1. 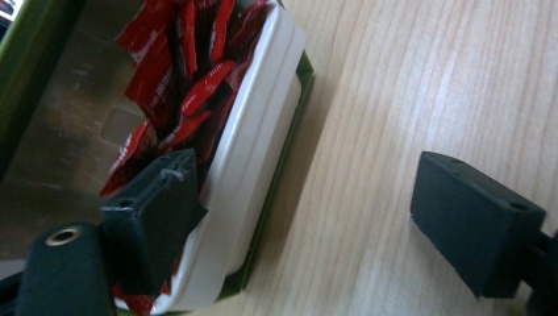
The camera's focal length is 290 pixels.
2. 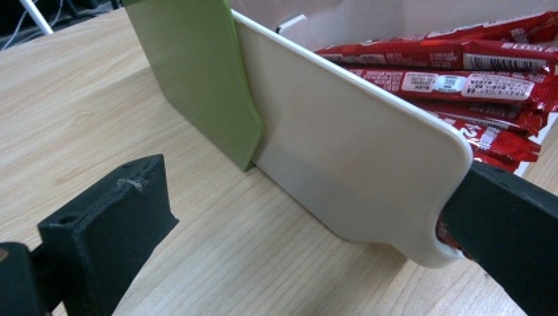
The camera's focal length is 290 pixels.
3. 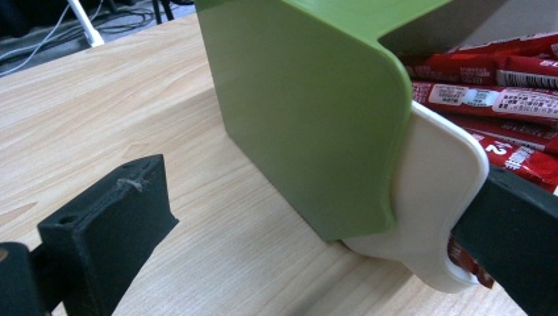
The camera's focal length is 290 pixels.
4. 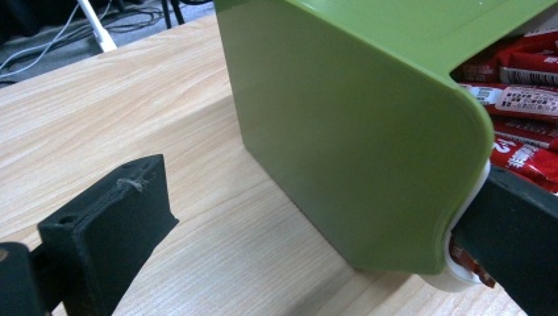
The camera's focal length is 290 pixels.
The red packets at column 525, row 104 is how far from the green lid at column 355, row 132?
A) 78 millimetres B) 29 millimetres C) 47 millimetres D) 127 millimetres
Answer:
A
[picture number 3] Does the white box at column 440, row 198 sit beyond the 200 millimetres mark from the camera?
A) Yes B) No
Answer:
B
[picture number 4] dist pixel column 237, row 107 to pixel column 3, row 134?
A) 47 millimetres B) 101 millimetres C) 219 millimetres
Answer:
C
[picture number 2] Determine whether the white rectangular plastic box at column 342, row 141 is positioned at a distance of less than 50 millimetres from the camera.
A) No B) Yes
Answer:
A
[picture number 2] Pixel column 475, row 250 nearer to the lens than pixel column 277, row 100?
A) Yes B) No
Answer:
A
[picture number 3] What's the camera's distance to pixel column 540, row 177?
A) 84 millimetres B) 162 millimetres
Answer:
A
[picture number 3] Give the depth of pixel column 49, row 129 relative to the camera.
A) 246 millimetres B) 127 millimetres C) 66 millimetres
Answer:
A
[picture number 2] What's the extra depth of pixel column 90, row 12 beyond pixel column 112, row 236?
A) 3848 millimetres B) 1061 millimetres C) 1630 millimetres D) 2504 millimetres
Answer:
C
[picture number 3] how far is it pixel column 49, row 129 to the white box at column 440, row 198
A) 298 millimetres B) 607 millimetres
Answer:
A
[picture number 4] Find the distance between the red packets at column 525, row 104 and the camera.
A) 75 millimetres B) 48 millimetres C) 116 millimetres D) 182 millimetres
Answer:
C
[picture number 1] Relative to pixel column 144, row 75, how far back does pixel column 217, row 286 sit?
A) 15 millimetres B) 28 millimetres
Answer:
B
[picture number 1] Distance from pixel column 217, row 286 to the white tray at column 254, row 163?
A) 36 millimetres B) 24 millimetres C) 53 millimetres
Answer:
C
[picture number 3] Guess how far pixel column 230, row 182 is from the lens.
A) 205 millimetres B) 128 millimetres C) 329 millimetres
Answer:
A
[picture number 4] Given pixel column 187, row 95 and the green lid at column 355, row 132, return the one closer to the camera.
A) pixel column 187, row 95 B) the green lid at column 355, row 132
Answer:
B
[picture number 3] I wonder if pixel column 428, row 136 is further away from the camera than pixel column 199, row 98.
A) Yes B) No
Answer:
B
